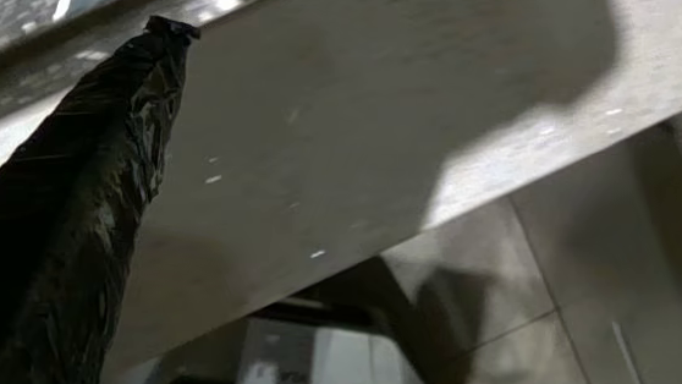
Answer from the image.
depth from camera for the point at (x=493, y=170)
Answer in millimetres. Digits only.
296
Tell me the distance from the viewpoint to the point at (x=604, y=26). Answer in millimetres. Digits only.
284
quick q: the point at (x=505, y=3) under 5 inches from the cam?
nope
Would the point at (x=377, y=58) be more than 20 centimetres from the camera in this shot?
yep
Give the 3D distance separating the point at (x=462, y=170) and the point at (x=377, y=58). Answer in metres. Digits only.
0.054
